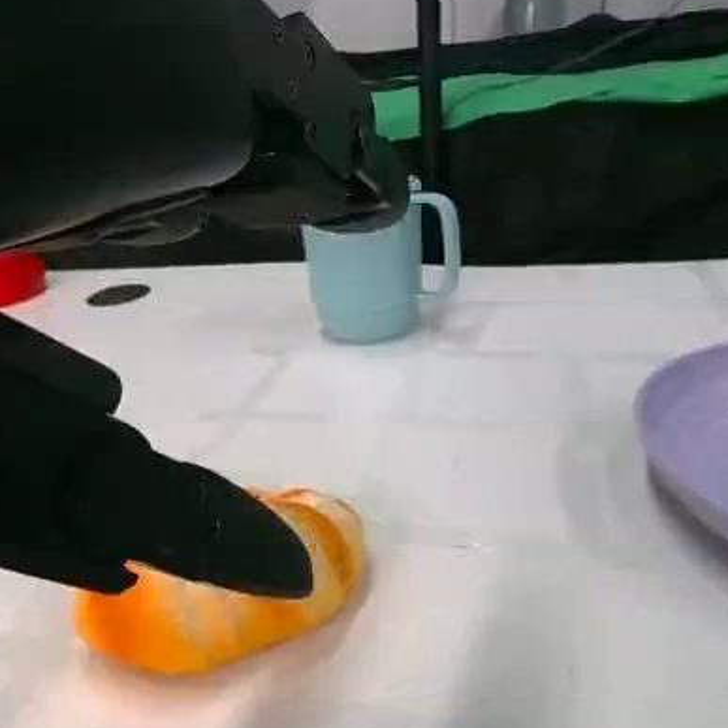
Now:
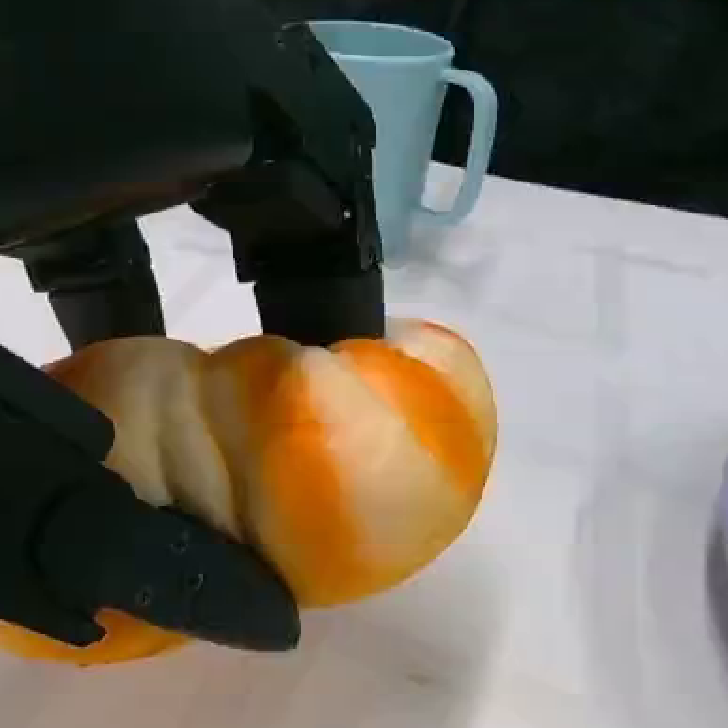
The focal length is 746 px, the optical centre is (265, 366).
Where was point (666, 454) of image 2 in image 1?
[616, 411]
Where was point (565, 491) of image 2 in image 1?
[543, 442]
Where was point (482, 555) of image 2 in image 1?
[488, 482]
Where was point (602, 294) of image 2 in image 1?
[568, 327]
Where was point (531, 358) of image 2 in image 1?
[516, 374]
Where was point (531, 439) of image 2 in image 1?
[518, 418]
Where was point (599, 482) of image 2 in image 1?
[567, 433]
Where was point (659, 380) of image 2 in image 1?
[611, 372]
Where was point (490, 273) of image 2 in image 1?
[481, 329]
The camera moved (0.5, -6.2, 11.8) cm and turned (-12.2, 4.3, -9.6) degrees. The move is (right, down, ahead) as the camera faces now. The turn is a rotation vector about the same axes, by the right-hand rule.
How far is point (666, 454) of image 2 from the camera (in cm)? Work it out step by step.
In image 1: (616, 411)
Lens distortion: small
With the camera's turn undone = (616, 411) rotated by (12.2, -4.3, 9.6) degrees = (552, 305)
Shift in y = 305 − 454 = -149 px
Pixels from centre = 305 − 366 = -61 px
Depth = (focal length × move down − pixels from centre × move ahead) ÷ shift = (746 × (-6.2) − (-61) × 11.8) ÷ (-149) = (-4625.2 − (-719.8)) ÷ (-149) = -3905.4 ÷ (-149) = 26.2 cm
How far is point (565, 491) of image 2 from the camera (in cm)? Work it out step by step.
In image 1: (543, 442)
Lens distortion: small
With the camera's turn undone = (543, 442) rotated by (12.2, -4.3, 9.6) degrees = (477, 323)
Shift in y = 323 − 491 = -168 px
Pixels from centre = 323 − 366 = -43 px
Depth = (focal length × move down − pixels from centre × move ahead) ÷ shift = (746 × (-6.2) − (-43) × 11.8) ÷ (-168) = (-4625.2 − (-507.4)) ÷ (-168) = -4117.8 ÷ (-168) = 24.5 cm
